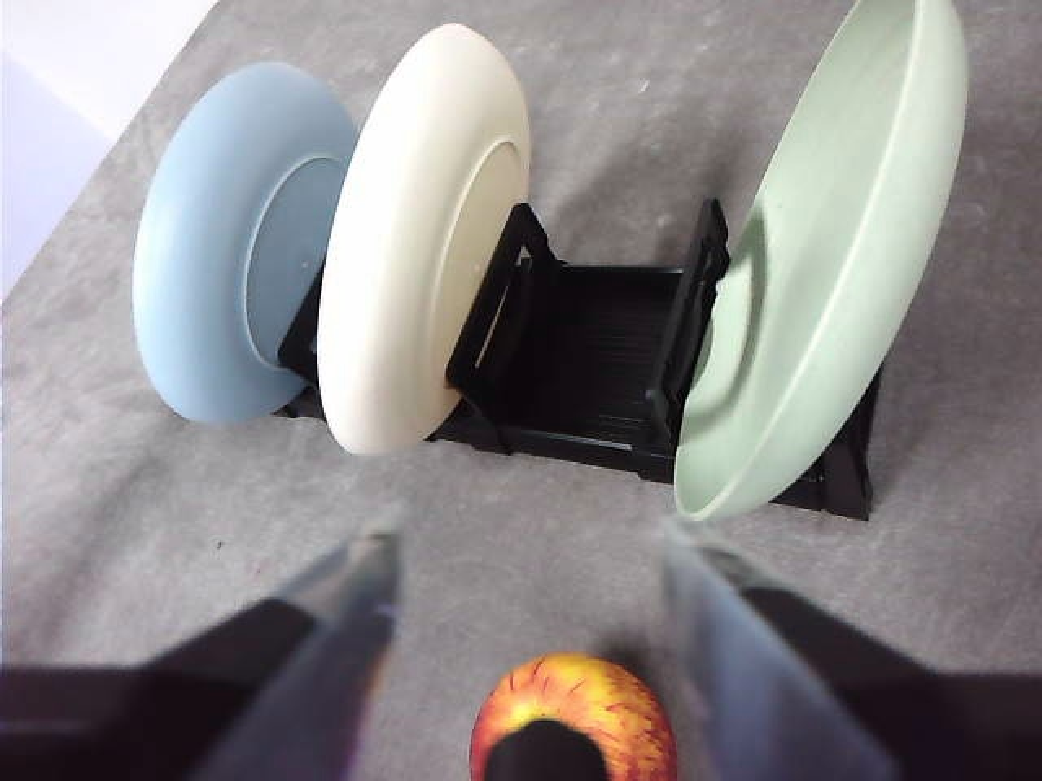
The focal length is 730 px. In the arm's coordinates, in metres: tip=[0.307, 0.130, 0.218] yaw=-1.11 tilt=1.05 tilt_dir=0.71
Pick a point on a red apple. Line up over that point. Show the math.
Red apple: at (573, 715)
Spot straight below the gripper: (734, 738)
Offset right in the picture ~ -0.044 m
Offset up in the picture ~ -0.001 m
Picture right, in the arm's axes = (cos(yaw), sin(yaw)) = (cos(-1.11), sin(-1.11)) = (0.445, -0.896)
Picture up, in the arm's axes = (-sin(yaw), cos(yaw)) = (0.896, 0.445)
Move = offset right * picture right + offset up * picture up = -0.044 * (0.445, -0.896) + (-0.001) * (0.896, 0.445) = (-0.020, 0.039) m
Goal = tip + move = (0.307, 0.130) + (-0.020, 0.039) = (0.287, 0.169) m
Distance to move = sqrt((-0.020)**2 + 0.039**2) = 0.044 m
Lined up before the move (within 0.02 m)? 0.044 >= 0.02, so no
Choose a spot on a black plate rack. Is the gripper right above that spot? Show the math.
Black plate rack: at (593, 366)
Spot straight below the gripper: (734, 738)
Offset right in the picture ~ -0.044 m
Offset up in the picture ~ 0.184 m
Picture right, in the arm's axes = (cos(yaw), sin(yaw)) = (cos(-1.11), sin(-1.11)) = (0.445, -0.896)
Picture up, in the arm's axes = (-sin(yaw), cos(yaw)) = (0.896, 0.445)
Move = offset right * picture right + offset up * picture up = -0.044 * (0.445, -0.896) + 0.184 * (0.896, 0.445) = (0.145, 0.121) m
Goal = tip + move = (0.307, 0.130) + (0.145, 0.121) = (0.452, 0.251) m
Distance to move = sqrt(0.145**2 + 0.121**2) = 0.189 m
Lined up (within 0.02 m)? 0.189 >= 0.02, so no
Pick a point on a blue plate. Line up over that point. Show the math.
Blue plate: at (222, 244)
Spot straight below the gripper: (734, 738)
Offset right in the picture ~ -0.169 m
Offset up in the picture ~ 0.186 m
Picture right, in the arm's axes = (cos(yaw), sin(yaw)) = (cos(-1.11), sin(-1.11)) = (0.445, -0.896)
Picture up, in the arm's axes = (-sin(yaw), cos(yaw)) = (0.896, 0.445)
Move = offset right * picture right + offset up * picture up = -0.169 * (0.445, -0.896) + 0.186 * (0.896, 0.445) = (0.091, 0.234) m
Goal = tip + move = (0.307, 0.130) + (0.091, 0.234) = (0.398, 0.364) m
Distance to move = sqrt(0.091**2 + 0.234**2) = 0.251 m
Lined up before the move (within 0.02 m)? 0.251 >= 0.02, so no
